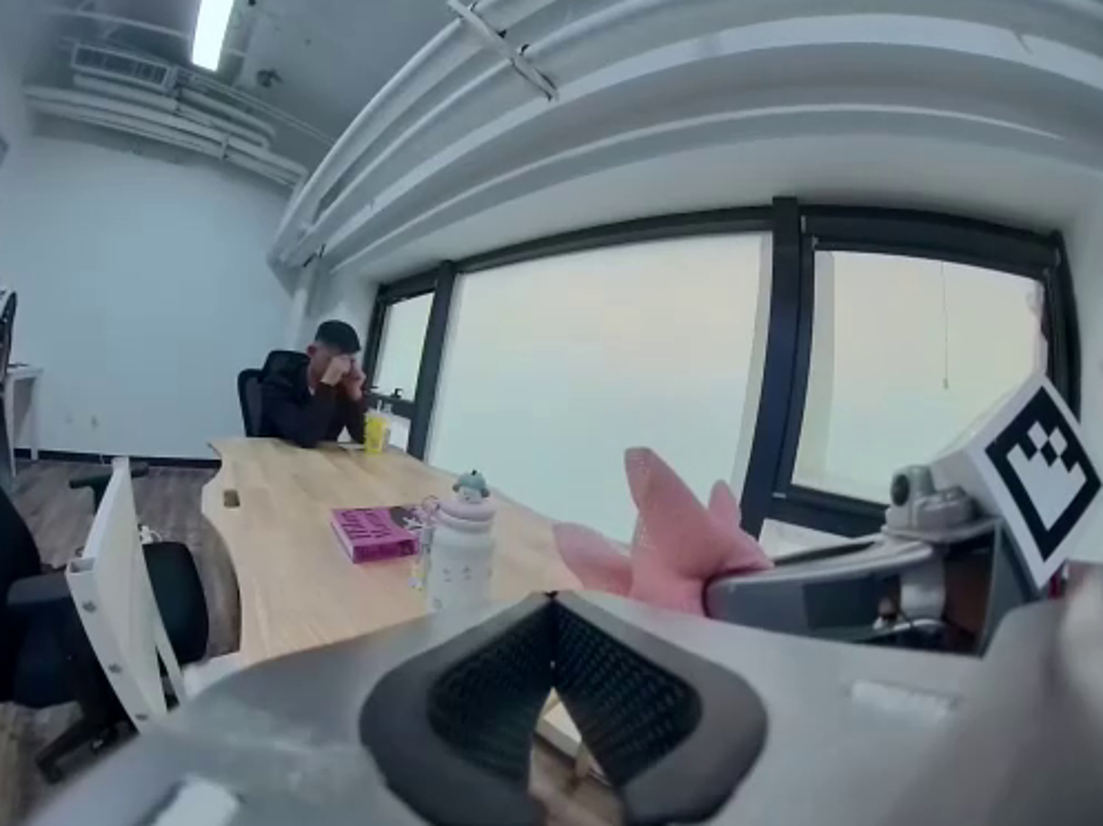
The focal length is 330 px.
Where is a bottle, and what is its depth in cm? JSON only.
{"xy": [460, 545], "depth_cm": 35.0}
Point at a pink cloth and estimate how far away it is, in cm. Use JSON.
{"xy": [689, 545], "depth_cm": 14.8}
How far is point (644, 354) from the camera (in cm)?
112.7
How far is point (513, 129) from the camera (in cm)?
100.9
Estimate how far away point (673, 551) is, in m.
0.15
